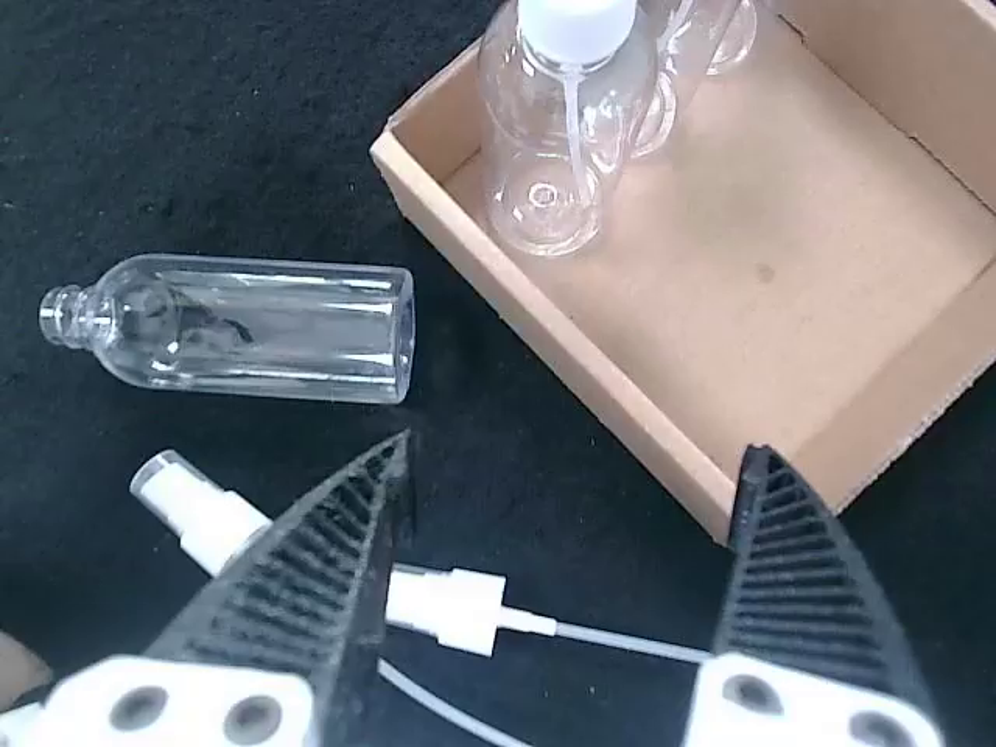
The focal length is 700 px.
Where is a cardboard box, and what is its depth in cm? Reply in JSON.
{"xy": [789, 288], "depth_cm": 24.1}
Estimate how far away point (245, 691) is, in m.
0.075
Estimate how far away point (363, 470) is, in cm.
11.4
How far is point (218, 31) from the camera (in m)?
0.271
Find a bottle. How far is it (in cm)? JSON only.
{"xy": [302, 330], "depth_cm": 20.7}
